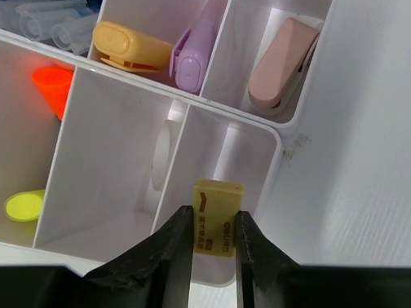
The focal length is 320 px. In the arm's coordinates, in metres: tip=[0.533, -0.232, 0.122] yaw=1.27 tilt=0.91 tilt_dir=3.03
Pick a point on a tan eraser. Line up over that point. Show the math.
Tan eraser: at (215, 218)
Going straight down, the gripper lands at: (214, 216)
Error right in the image: about 0.003 m
Error up in the image: about 0.000 m
Image right, in the arm's axes = (cos(yaw), sin(yaw)) = (cos(1.27), sin(1.27)) = (0.296, 0.955)
Image up, in the arm's axes = (-sin(yaw), cos(yaw)) = (-0.955, 0.296)
Move = error right * image right + error up * image up = 0.003 * (0.296, 0.955) + 0.000 * (-0.955, 0.296) = (0.001, 0.003) m
Goal = tip + move = (0.533, -0.232) + (0.001, 0.003) = (0.534, -0.229) m
Length of the move = sqrt(0.001^2 + 0.003^2) = 0.003 m
Lined up to begin with (within 0.02 m)? 0.003 < 0.02, so yes
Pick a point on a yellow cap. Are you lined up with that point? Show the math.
Yellow cap: at (24, 205)
Going straight down, the gripper lands at: (214, 216)
Error right in the image: about -0.101 m
Error up in the image: about 0.003 m
Image right, in the arm's axes = (cos(yaw), sin(yaw)) = (cos(1.27), sin(1.27)) = (0.296, 0.955)
Image up, in the arm's axes = (-sin(yaw), cos(yaw)) = (-0.955, 0.296)
Move = error right * image right + error up * image up = -0.101 * (0.296, 0.955) + 0.003 * (-0.955, 0.296) = (-0.033, -0.096) m
Goal = tip + move = (0.533, -0.232) + (-0.033, -0.096) = (0.500, -0.328) m
Length of the move = sqrt((-0.033)^2 + (-0.096)^2) = 0.102 m
Lined up (within 0.02 m)? 0.102 >= 0.02, so no
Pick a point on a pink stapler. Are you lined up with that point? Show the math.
Pink stapler: at (284, 63)
Going straight down, the gripper lands at: (214, 216)
Error right in the image: about 0.028 m
Error up in the image: about 0.090 m
Image right, in the arm's axes = (cos(yaw), sin(yaw)) = (cos(1.27), sin(1.27)) = (0.296, 0.955)
Image up, in the arm's axes = (-sin(yaw), cos(yaw)) = (-0.955, 0.296)
Move = error right * image right + error up * image up = 0.028 * (0.296, 0.955) + 0.090 * (-0.955, 0.296) = (-0.078, 0.053) m
Goal = tip + move = (0.533, -0.232) + (-0.078, 0.053) = (0.455, -0.179) m
Length of the move = sqrt((-0.078)^2 + 0.053^2) = 0.094 m
Lined up (within 0.02 m)? 0.094 >= 0.02, so no
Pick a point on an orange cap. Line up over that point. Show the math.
Orange cap: at (53, 84)
Going straight down, the gripper lands at: (214, 216)
Error right in the image: about -0.096 m
Error up in the image: about 0.069 m
Image right, in the arm's axes = (cos(yaw), sin(yaw)) = (cos(1.27), sin(1.27)) = (0.296, 0.955)
Image up, in the arm's axes = (-sin(yaw), cos(yaw)) = (-0.955, 0.296)
Move = error right * image right + error up * image up = -0.096 * (0.296, 0.955) + 0.069 * (-0.955, 0.296) = (-0.094, -0.071) m
Goal = tip + move = (0.533, -0.232) + (-0.094, -0.071) = (0.439, -0.303) m
Length of the move = sqrt((-0.094)^2 + (-0.071)^2) = 0.118 m
Lined up to begin with (within 0.02 m)? 0.118 >= 0.02, so no
